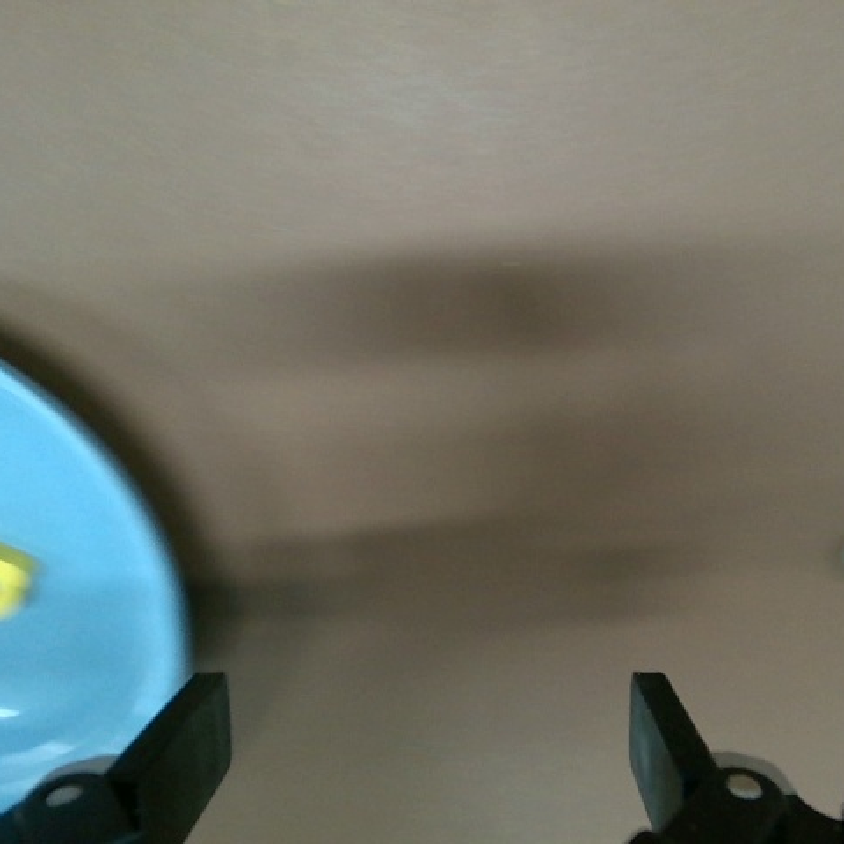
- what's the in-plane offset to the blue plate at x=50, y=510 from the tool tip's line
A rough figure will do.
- 122 millimeters to the left / 33 millimeters up
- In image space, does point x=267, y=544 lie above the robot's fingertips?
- yes
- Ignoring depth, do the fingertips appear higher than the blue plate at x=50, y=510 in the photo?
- no
